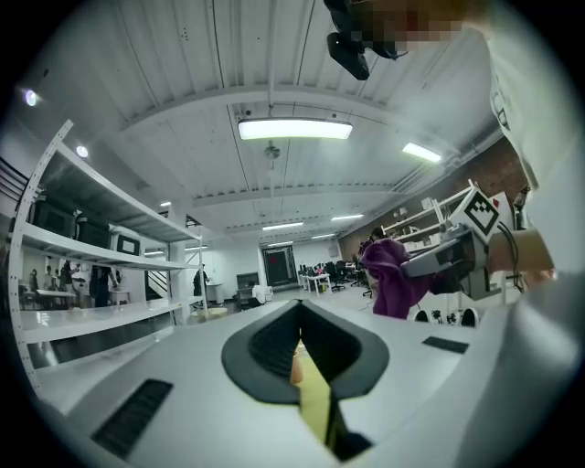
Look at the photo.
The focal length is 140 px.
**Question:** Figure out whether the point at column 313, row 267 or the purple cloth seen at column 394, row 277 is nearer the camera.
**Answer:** Going with the purple cloth seen at column 394, row 277.

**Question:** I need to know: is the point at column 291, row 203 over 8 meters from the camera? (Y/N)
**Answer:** N.

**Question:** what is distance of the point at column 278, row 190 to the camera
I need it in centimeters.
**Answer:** Looks like 284.8 centimeters.

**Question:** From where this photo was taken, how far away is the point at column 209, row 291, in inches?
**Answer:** It's roughly 177.9 inches from the lens.

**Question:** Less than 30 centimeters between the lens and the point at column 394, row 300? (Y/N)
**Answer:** Y.

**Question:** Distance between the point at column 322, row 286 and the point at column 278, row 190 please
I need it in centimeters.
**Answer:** It comes to 412.9 centimeters.

